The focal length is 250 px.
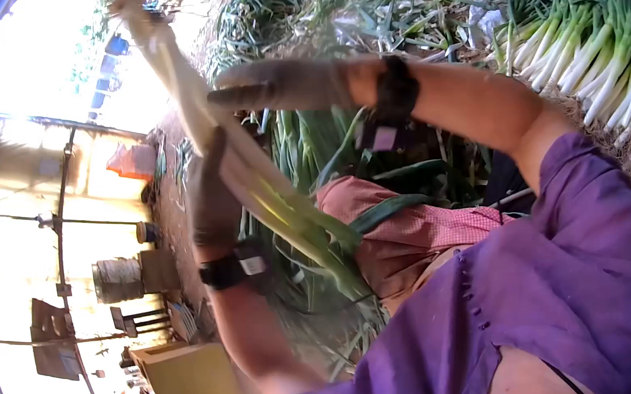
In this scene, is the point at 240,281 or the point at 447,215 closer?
the point at 240,281

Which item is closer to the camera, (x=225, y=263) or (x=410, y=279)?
(x=225, y=263)

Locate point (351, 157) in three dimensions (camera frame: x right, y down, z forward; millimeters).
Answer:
(102, -112, 699)

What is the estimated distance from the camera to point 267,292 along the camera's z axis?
283 millimetres

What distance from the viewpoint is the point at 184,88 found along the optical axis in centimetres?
21.2

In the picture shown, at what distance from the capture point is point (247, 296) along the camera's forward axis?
10.94 inches

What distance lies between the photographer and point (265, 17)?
1.75 metres

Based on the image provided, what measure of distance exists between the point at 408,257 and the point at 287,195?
29.1 cm

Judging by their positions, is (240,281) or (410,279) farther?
(410,279)

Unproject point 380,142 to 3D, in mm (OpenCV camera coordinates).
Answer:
(66, -56, 244)

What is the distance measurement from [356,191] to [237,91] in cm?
36.2

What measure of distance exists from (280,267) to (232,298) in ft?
1.34

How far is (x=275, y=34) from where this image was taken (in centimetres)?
173.6

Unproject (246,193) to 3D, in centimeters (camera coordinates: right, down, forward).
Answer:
(-8.9, -0.5, 31.1)

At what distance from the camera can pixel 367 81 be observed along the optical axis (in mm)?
206

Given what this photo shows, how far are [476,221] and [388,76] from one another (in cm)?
38.7

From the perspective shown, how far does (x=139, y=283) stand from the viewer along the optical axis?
2125mm

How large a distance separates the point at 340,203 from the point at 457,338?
36.9 cm

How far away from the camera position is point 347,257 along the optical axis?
0.51m

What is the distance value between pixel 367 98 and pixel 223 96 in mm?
134

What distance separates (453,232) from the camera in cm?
44.2
